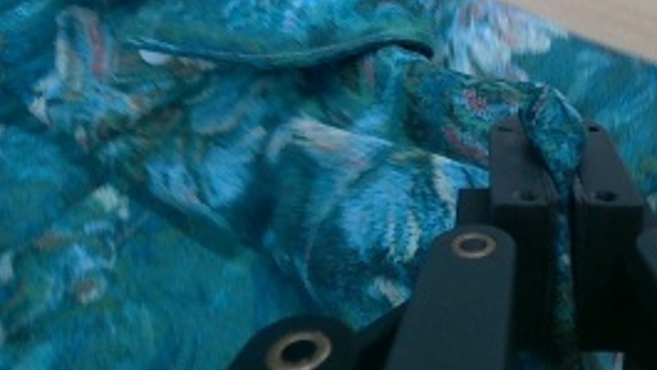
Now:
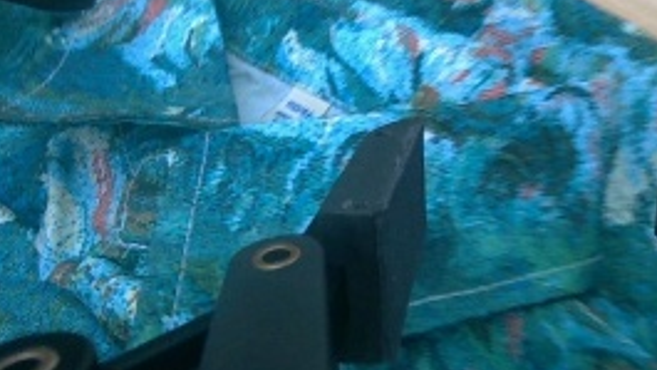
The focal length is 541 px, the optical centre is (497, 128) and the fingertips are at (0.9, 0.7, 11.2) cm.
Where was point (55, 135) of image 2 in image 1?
[59, 13]
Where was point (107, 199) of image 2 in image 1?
[101, 53]
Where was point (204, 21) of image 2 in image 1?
out of view
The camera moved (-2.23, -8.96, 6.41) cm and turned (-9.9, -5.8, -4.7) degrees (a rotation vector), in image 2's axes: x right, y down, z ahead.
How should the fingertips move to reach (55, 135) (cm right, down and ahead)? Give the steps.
Match in image 1: (59, 13)
Lens distortion: small
With the camera's turn undone = (59, 13) rotated by (9.9, 5.8, 4.7) degrees = (136, -111)
Shift in y = -111 - 135 = -246 px
Pixels from centre = -111 - 128 = -239 px
Depth = (focal length * move down - pixels from centre * move ahead) / shift = (541 * (-8.96) - (-239) * 6.41) / (-246) = (-4847.36 - (-1531.99)) / (-246) = -3315.37 / (-246) = 13.5 cm
Right of the camera = (x - centre x) * depth / focal length = (55 - 497) * 13.5 / 541 = -11.0 cm
Down from the camera = (y - centre y) * depth / focal length = (135 - 128) * 13.5 / 541 = 0.2 cm
Offset = (right, down, depth) - fingertips = (-11.0, 0.2, 13.5) - (0.9, 0.7, 11.2) = (-11.9, -0.5, 2.3) cm
Between the fingers? no
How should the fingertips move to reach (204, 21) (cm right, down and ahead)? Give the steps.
Match in image 1: out of view, so can't triangulate
Depth by eye: about 15.1 cm
Right of the camera = (x - centre x) * depth / focal length = (204 - 497) * 15.1 / 541 = -8.2 cm
Down from the camera = (y - centre y) * depth / focal length = (21 - 128) * 15.1 / 541 = -3.0 cm
Offset = (right, down, depth) - fingertips = (-8.2, -3.0, 15.1) - (0.9, 0.7, 11.2) = (-9.1, -3.7, 3.9) cm
Between the fingers? no
